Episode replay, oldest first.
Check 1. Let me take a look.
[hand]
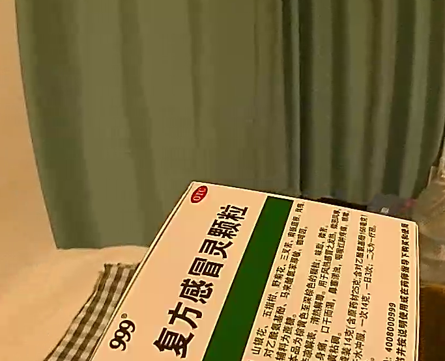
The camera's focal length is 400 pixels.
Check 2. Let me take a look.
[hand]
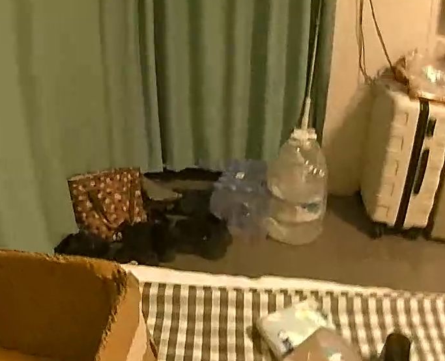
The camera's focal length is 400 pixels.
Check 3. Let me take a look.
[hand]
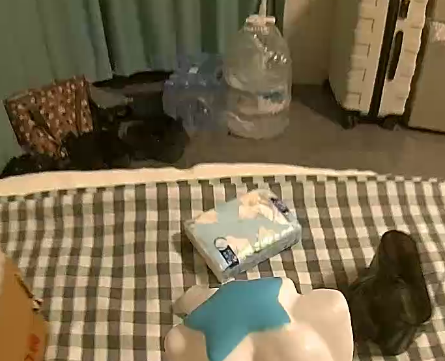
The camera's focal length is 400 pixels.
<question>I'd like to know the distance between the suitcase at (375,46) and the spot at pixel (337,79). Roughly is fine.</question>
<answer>27 centimetres</answer>
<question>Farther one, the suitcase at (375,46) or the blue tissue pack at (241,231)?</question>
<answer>The suitcase</answer>
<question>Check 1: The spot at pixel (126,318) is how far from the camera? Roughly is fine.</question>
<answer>9 centimetres</answer>
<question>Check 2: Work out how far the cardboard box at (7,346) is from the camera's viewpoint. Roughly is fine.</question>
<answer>37 centimetres</answer>
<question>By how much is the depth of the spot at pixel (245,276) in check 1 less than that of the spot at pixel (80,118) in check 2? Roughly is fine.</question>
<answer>141 centimetres</answer>
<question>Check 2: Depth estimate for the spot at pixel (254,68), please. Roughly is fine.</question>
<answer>194 centimetres</answer>
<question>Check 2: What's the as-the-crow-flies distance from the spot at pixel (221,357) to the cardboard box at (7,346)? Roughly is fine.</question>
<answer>24 centimetres</answer>
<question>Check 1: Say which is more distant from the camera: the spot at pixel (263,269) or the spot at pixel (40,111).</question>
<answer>The spot at pixel (40,111)</answer>
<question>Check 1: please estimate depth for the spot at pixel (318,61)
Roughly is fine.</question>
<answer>190 centimetres</answer>
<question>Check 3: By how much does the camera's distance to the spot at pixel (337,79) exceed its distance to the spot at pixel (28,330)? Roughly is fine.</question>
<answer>139 centimetres</answer>
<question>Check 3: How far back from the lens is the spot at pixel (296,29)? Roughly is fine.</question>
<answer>173 centimetres</answer>
